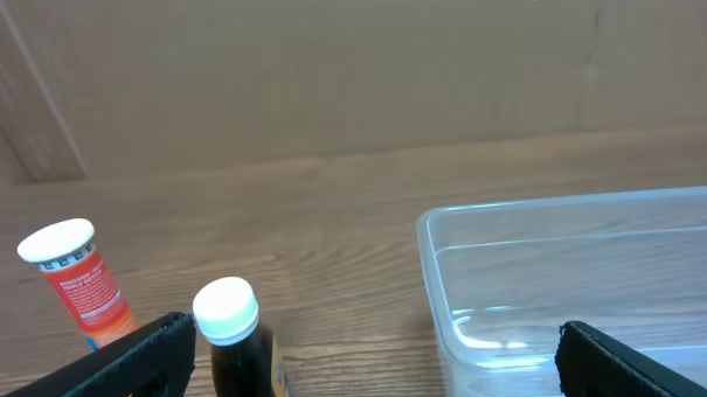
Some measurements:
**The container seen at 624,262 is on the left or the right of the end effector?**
right

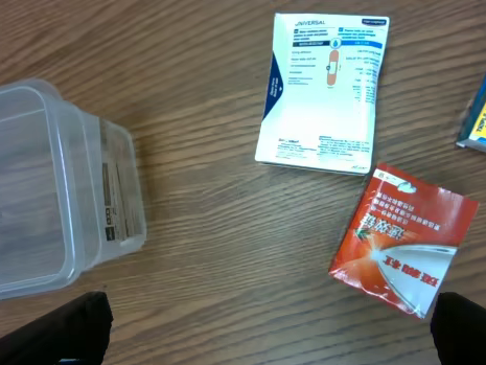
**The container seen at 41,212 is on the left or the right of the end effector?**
left

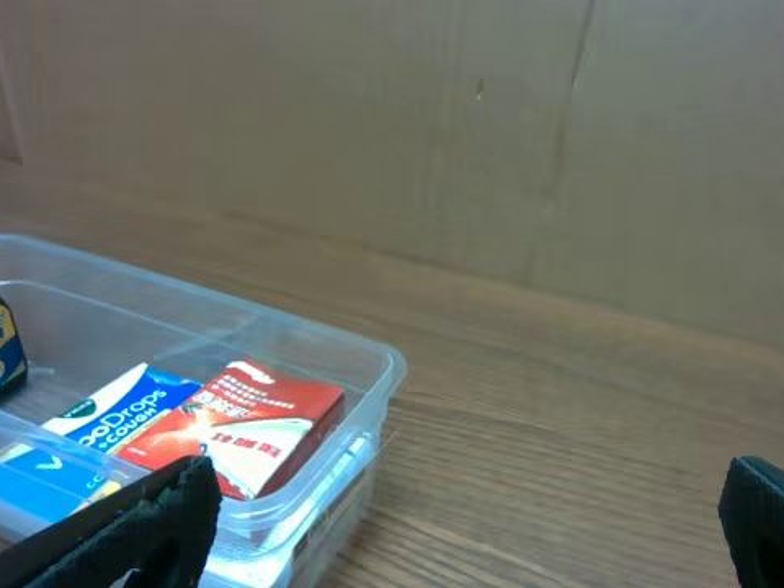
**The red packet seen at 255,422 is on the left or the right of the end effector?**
left

